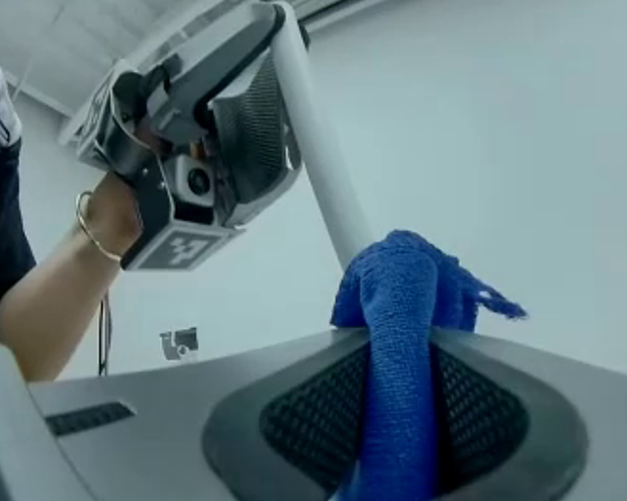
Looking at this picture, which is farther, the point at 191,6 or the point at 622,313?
the point at 191,6

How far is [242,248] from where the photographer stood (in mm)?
1436

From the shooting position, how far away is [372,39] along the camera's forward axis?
4.017 feet

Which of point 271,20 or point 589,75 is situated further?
point 589,75

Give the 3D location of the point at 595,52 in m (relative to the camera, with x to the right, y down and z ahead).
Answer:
(1.131, -0.800, 0.620)

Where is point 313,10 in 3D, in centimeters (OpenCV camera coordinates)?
(-9.2, -136.1, 134.5)

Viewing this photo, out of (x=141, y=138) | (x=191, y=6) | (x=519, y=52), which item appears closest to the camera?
(x=141, y=138)

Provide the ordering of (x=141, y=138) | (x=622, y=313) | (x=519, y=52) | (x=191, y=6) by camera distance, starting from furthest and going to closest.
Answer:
(x=191, y=6) > (x=519, y=52) > (x=622, y=313) > (x=141, y=138)

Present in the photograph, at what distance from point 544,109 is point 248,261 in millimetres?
1436

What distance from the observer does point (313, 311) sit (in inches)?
46.63

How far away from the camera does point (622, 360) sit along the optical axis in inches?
22.54

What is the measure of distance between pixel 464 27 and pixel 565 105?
64.0 cm

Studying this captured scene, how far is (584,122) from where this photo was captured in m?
0.668

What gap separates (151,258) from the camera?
0.190 metres

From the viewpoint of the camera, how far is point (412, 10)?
44.16 inches

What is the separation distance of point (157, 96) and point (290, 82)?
9.5 cm

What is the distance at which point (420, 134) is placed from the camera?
3.377 feet

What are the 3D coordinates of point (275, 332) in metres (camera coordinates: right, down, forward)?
(-0.166, 0.344, 1.272)

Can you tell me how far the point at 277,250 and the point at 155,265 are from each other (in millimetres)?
1123

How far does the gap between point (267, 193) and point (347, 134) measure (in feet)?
3.673

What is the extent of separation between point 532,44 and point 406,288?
1.412 meters

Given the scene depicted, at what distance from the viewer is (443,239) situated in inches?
37.00

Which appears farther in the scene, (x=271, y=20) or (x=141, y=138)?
(x=141, y=138)
